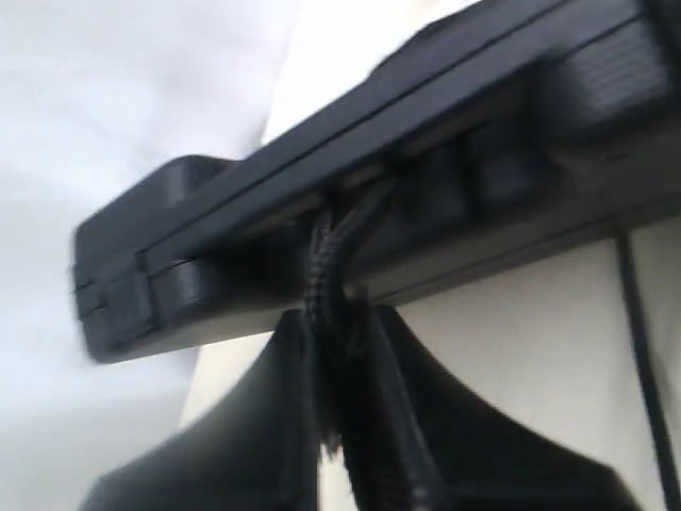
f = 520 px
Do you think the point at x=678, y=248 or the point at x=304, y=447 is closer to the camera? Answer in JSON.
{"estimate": "point at x=304, y=447"}
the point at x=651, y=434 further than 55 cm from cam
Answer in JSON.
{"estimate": false}
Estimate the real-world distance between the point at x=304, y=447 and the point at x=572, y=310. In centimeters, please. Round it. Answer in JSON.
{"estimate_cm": 23}
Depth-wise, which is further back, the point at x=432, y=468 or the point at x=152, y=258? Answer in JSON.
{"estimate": "point at x=152, y=258"}
